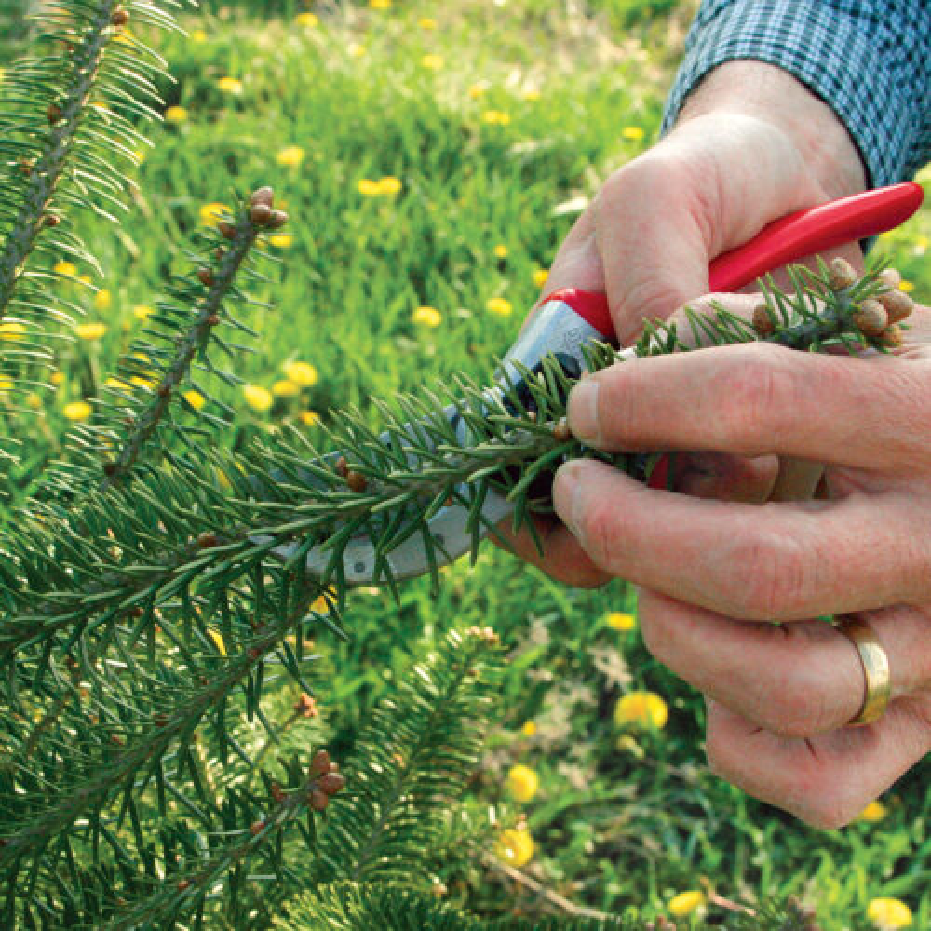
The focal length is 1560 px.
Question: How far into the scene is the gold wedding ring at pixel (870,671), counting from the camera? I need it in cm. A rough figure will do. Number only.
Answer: 35

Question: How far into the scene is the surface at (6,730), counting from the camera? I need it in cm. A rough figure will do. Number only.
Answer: 34

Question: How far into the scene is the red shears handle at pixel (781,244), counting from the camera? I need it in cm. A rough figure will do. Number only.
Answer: 42

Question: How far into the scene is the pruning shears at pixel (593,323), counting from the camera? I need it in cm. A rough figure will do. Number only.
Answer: 41

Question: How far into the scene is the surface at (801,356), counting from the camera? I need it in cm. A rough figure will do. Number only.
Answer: 32

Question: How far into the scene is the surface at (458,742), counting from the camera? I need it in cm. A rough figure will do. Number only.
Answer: 40

